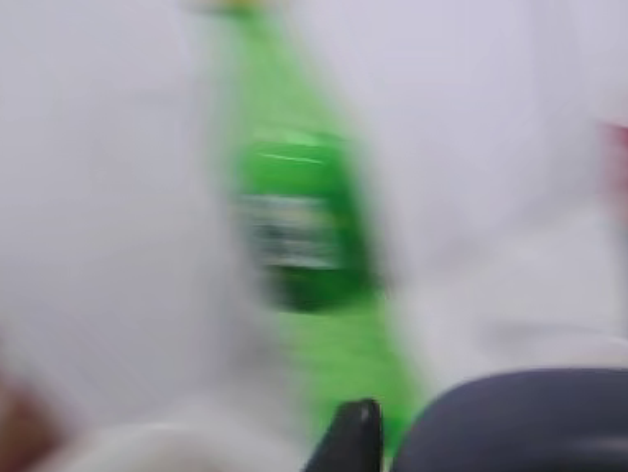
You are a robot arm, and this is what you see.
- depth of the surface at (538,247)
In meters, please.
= 0.548
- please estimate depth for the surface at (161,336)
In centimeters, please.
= 45.9
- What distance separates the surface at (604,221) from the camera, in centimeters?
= 56.0
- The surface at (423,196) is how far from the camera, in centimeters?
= 51.5
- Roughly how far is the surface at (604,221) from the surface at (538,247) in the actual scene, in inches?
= 2.2
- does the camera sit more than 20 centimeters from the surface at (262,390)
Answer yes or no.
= Yes
